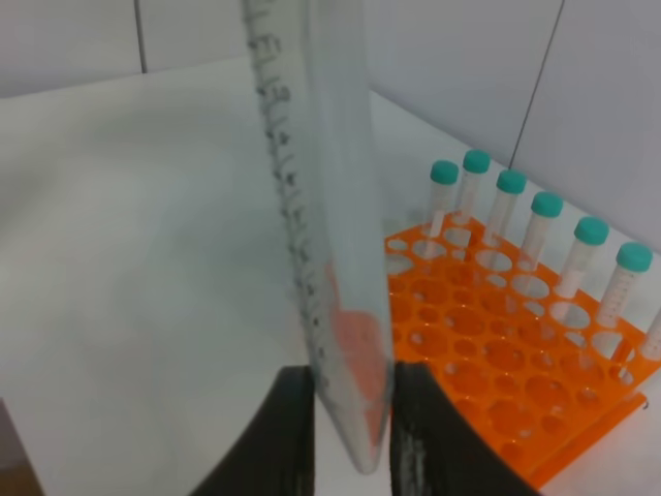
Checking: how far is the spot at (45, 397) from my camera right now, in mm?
411
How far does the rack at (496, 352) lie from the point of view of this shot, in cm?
41.4
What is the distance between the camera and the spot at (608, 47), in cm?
60.5
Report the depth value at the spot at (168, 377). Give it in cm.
43.3
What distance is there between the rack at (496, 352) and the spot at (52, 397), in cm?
29.0
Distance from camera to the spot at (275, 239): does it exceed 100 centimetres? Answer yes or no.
No
